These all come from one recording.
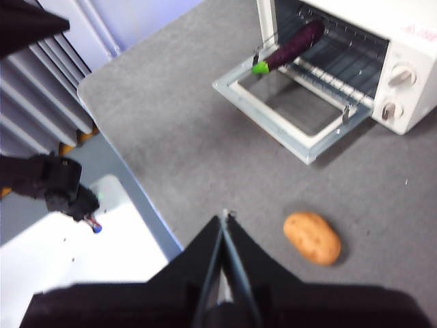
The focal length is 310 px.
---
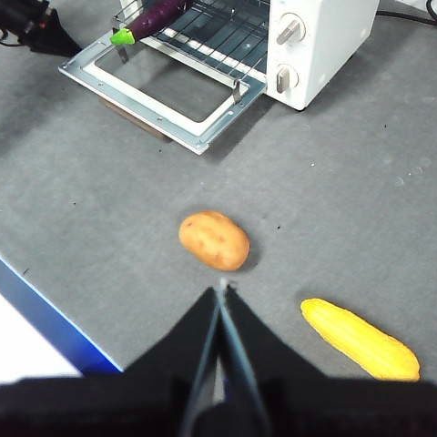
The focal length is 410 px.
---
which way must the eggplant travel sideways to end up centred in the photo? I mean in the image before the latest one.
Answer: Left
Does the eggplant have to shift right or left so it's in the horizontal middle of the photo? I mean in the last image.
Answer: Right
